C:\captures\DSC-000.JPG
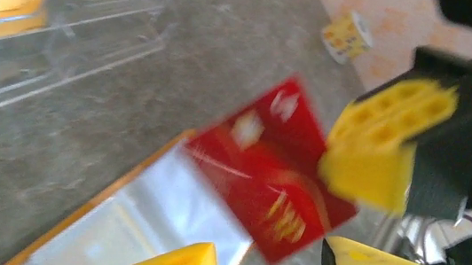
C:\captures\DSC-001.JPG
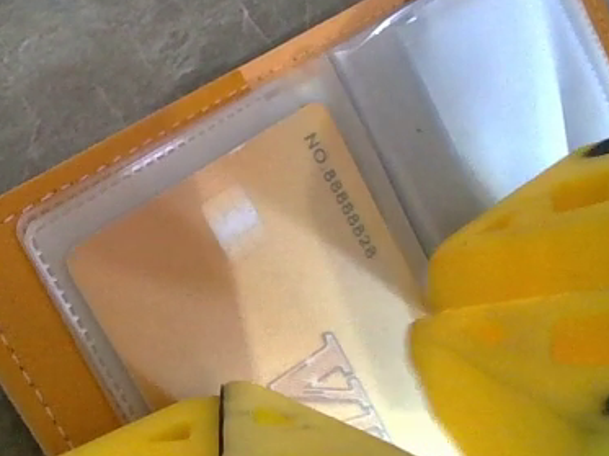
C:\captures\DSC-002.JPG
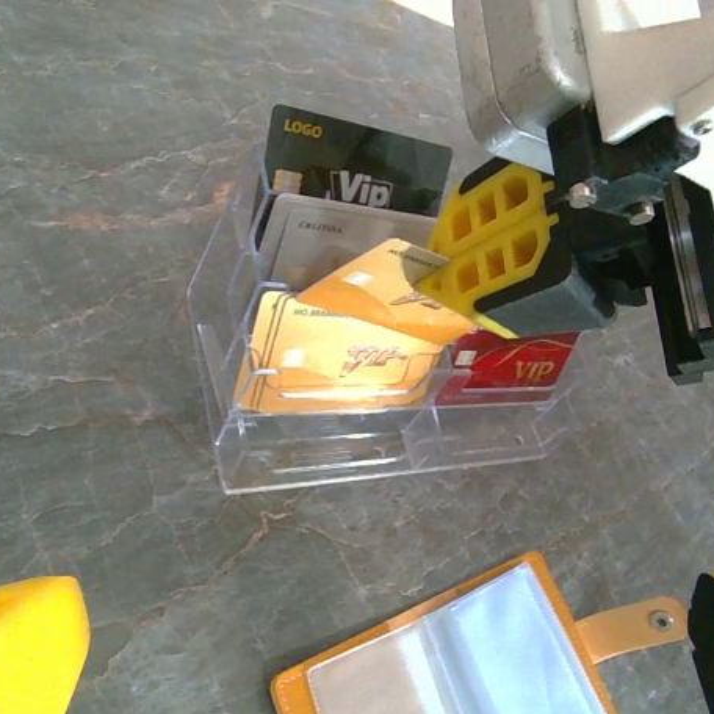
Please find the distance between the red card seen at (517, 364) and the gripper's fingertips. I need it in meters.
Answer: 0.243 metres
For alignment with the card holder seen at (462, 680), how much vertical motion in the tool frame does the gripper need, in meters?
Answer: Down: 0.161 metres
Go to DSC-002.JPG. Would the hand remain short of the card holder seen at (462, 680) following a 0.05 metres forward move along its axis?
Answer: Yes
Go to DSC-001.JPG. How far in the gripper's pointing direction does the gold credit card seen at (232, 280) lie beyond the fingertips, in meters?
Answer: 0.016 metres
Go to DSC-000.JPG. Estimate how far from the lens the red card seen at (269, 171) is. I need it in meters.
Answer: 0.147 metres
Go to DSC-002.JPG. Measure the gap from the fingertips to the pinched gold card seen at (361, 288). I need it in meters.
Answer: 0.149 metres
